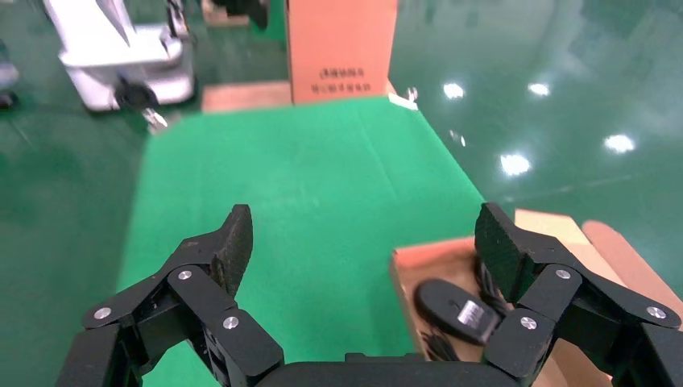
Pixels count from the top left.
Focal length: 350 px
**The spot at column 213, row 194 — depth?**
0.616 m

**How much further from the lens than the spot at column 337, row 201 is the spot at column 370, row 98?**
0.252 m

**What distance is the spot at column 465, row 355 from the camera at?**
0.428 m

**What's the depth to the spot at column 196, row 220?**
0.573 m

